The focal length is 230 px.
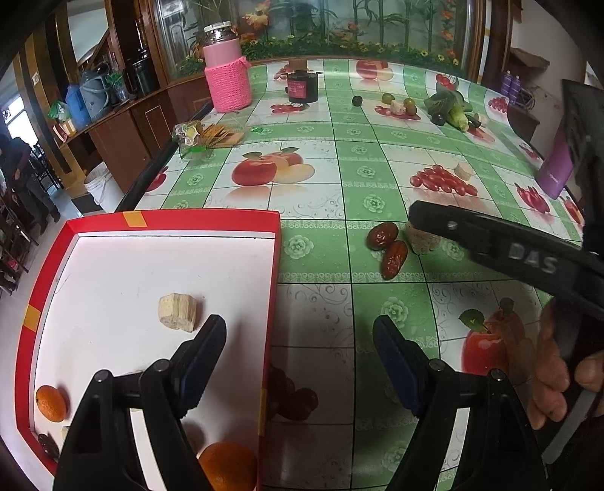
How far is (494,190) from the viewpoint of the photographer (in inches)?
8.40

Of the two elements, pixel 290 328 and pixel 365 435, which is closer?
pixel 365 435

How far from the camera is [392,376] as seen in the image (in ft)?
0.28

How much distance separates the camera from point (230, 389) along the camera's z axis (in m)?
0.12

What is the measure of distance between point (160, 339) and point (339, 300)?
126mm

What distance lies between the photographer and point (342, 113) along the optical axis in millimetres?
327

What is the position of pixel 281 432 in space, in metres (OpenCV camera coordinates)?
(-0.011, 0.102, 0.106)

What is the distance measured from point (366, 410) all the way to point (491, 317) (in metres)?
0.12

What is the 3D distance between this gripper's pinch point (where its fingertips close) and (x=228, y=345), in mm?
49

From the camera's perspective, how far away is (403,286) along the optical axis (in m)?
0.15

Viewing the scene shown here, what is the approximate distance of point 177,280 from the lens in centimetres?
15.7

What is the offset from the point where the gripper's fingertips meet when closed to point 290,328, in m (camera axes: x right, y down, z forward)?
(-0.006, 0.011, 0.013)

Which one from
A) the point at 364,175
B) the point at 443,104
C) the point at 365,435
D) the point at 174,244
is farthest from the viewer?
the point at 443,104

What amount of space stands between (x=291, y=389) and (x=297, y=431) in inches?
1.07

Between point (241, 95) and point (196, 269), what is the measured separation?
0.36m

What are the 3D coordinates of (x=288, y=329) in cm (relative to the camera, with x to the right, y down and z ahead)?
(-0.7, 4.7, 14.3)

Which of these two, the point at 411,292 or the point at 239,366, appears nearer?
the point at 239,366

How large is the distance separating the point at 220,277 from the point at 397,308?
0.12 meters

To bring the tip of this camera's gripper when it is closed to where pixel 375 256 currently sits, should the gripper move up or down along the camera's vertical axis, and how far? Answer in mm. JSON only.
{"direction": "up", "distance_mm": 34}

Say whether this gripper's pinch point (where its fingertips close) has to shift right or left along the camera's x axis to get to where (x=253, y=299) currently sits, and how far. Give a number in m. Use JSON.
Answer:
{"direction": "left", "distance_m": 0.031}

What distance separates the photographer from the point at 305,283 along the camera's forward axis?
6.37 inches

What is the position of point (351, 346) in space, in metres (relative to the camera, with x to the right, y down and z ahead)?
(0.031, 0.056, 0.133)

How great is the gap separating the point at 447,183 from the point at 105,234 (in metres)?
0.38

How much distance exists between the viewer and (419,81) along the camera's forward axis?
388 mm

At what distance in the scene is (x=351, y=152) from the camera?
253 mm

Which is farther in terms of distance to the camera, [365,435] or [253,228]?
[253,228]

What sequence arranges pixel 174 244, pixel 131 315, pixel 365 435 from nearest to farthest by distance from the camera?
pixel 365 435
pixel 131 315
pixel 174 244
